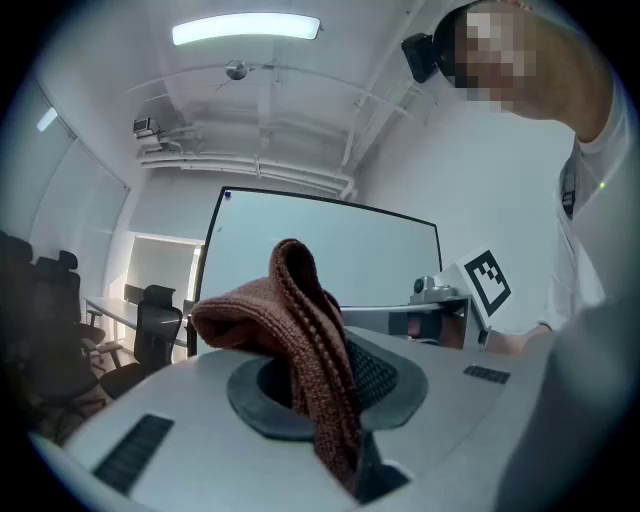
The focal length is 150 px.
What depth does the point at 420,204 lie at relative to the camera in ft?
4.22

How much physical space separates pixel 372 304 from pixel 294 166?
1.91m

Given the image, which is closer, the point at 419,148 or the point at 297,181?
the point at 419,148

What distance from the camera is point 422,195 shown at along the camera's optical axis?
1258 mm

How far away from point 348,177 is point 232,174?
1.72m

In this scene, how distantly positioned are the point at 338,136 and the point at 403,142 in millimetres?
1061

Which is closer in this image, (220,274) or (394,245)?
(220,274)

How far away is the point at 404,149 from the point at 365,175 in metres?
0.96

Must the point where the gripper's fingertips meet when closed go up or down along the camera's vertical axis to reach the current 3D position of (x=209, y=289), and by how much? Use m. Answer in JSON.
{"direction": "down", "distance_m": 0.080}

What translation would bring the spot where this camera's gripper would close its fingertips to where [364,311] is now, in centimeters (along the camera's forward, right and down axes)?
(2.3, 3.2, -0.1)

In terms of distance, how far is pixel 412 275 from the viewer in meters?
0.69

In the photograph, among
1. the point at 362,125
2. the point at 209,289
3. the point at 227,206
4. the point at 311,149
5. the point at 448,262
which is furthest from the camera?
the point at 311,149

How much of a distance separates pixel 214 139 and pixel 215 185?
992 millimetres

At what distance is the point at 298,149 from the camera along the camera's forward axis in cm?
229.3

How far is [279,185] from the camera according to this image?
209.1 centimetres

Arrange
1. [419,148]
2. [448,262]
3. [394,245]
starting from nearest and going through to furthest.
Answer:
[394,245]
[448,262]
[419,148]

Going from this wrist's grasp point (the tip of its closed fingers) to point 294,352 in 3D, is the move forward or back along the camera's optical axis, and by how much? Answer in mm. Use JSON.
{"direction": "back", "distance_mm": 53}

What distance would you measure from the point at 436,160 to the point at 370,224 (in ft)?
3.81

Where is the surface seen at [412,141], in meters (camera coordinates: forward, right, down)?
(1.336, 1.044, -1.314)

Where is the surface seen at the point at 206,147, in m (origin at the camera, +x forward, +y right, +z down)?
(1.633, -1.709, -1.611)

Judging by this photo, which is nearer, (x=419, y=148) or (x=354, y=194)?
(x=419, y=148)

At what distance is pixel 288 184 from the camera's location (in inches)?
83.75

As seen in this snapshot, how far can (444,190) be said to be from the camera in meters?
1.01

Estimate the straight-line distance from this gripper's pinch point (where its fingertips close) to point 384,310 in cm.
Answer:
5.2

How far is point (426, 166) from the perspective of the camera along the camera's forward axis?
118.8 cm

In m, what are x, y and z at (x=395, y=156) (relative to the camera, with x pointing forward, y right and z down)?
(1.634, 0.955, -1.284)

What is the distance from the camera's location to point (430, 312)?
116mm
